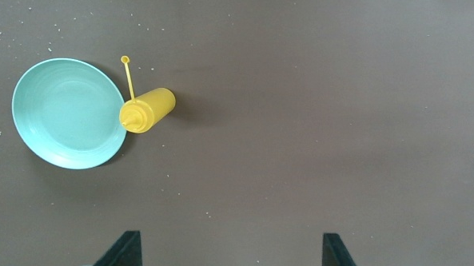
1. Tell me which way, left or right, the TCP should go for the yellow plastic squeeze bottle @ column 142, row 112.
Left.
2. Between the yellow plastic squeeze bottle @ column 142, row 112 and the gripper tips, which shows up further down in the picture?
The gripper tips.
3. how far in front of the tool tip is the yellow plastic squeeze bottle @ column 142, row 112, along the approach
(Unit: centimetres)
26.0 centimetres.
